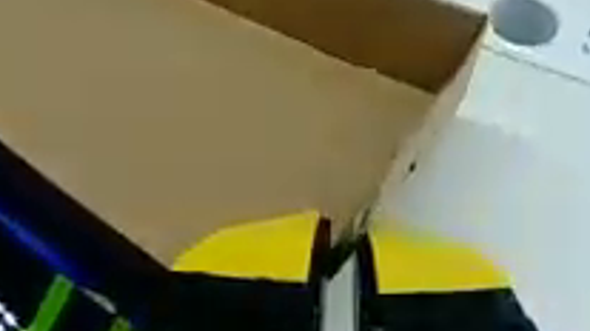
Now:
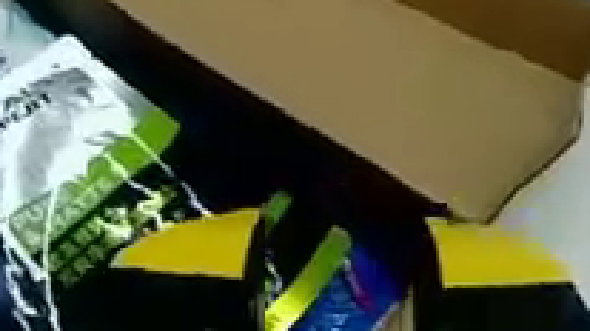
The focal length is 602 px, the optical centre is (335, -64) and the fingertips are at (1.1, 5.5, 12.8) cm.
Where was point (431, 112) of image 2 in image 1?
[264, 142]
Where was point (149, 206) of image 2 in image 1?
out of view
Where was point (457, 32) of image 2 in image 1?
[310, 49]
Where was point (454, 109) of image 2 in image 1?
[292, 137]
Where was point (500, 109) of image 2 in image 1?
[348, 135]
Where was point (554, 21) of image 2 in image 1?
[418, 33]
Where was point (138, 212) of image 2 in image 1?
out of view
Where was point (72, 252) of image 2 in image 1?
out of view
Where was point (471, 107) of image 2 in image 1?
[313, 133]
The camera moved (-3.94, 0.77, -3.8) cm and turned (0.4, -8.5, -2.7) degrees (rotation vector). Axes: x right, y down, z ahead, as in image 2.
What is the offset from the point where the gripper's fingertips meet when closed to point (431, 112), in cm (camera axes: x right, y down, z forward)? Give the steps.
Match in image 1: (264, 142)
Lens distortion: too large to triangulate
Estimated depth ≈ 21.2 cm
Right of the camera ≈ 3.5 cm
Down from the camera ≈ 6.5 cm
Offset = (right, down, depth) - fingertips = (3.5, 6.5, 21.2) - (1.1, 5.5, 12.8) = (2.4, 1.0, 8.4) cm
Would closing now pinch that exact spot? no
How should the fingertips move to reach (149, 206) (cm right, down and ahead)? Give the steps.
Match in image 1: out of view, so can't triangulate
Estimated depth ≈ 17.7 cm
Right of the camera ≈ -6.1 cm
Down from the camera ≈ 8.9 cm
Offset = (right, down, depth) - fingertips = (-6.1, 8.9, 17.7) - (1.1, 5.5, 12.8) = (-7.2, 3.4, 4.9) cm
Would closing now pinch that exact spot? no
